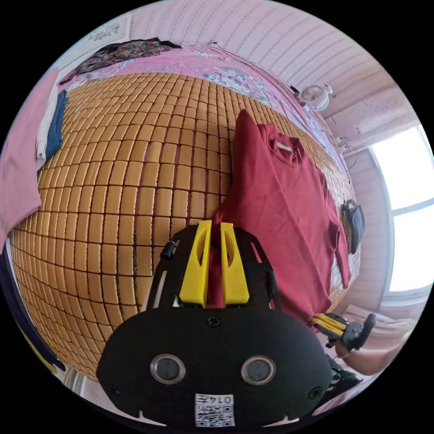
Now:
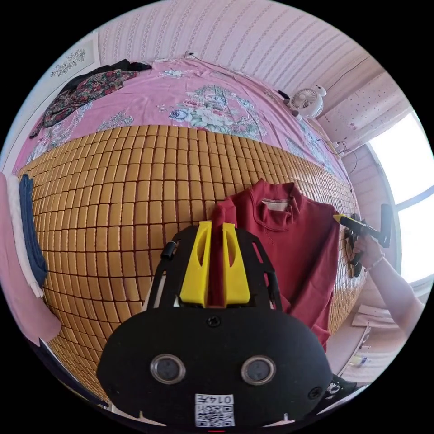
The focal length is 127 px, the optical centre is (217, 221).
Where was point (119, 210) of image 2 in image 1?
[160, 108]
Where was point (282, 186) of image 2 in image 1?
[289, 138]
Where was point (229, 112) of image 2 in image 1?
[247, 86]
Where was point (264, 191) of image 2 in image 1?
[274, 132]
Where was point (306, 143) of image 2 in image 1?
[310, 126]
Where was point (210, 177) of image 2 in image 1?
[232, 110]
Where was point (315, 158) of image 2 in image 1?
[317, 138]
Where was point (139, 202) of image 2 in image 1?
[178, 107]
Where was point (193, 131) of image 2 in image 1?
[220, 86]
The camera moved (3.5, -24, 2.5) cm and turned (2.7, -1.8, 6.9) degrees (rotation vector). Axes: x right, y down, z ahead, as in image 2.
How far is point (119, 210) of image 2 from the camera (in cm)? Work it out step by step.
In image 1: (160, 108)
Lens distortion: too large to triangulate
Estimated depth ≈ 22.5 cm
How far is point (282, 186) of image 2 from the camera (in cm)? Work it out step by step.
In image 1: (289, 138)
Lens distortion: too large to triangulate
Estimated depth ≈ 38.6 cm
